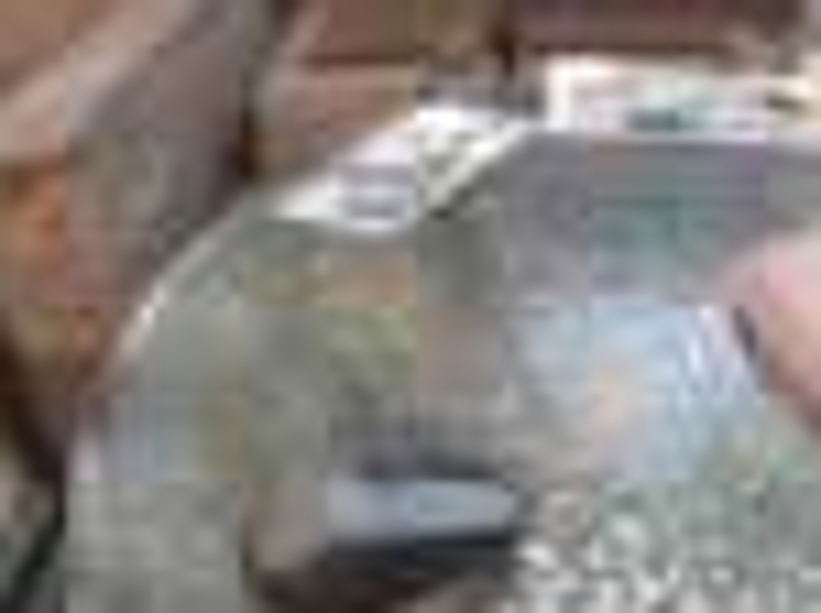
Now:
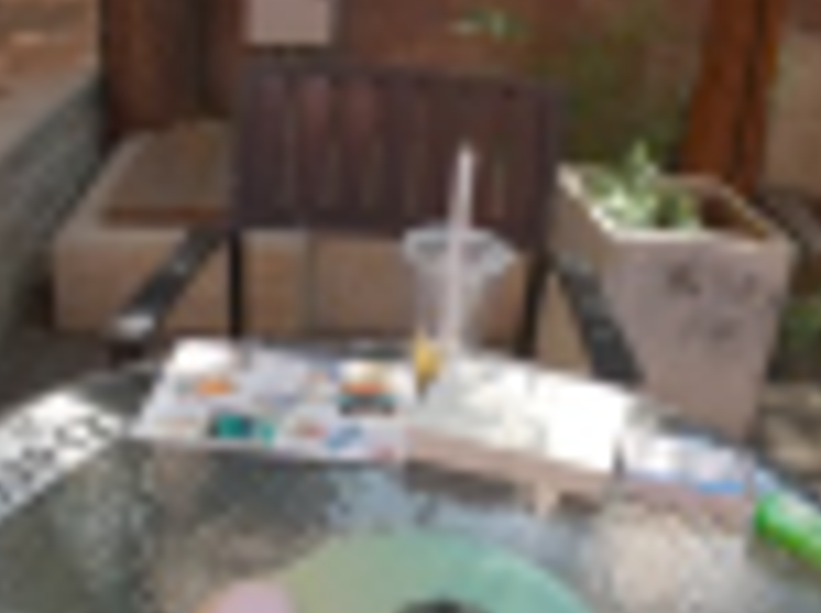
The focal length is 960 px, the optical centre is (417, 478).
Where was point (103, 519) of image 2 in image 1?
[545, 214]
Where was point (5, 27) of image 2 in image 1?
out of view
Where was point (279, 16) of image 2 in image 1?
out of view
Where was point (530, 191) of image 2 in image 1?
out of view
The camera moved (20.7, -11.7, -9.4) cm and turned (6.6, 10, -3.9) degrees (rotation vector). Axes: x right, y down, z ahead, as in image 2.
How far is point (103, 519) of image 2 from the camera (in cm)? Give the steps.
Same point in image 1: (545, 214)
Lens distortion: too large to triangulate
Estimated depth ≈ 62.9 cm
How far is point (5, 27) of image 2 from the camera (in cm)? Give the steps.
Same point in image 1: out of view, so can't triangulate
Estimated depth ≈ 291.0 cm
